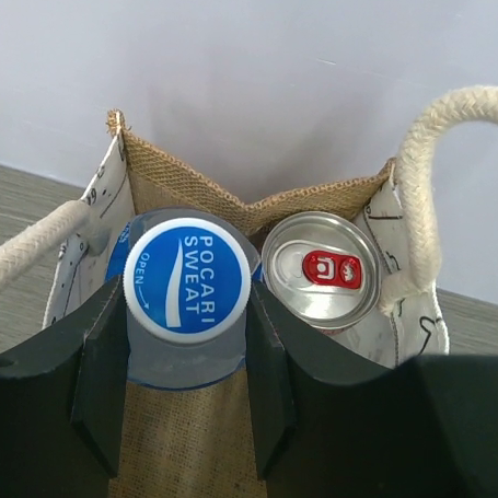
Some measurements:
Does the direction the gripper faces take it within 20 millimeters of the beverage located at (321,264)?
No
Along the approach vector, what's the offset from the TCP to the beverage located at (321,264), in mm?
Roughly 23 millimeters
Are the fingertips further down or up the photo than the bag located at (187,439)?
Up
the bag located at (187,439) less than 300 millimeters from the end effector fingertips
Yes
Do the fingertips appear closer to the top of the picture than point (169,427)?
Yes
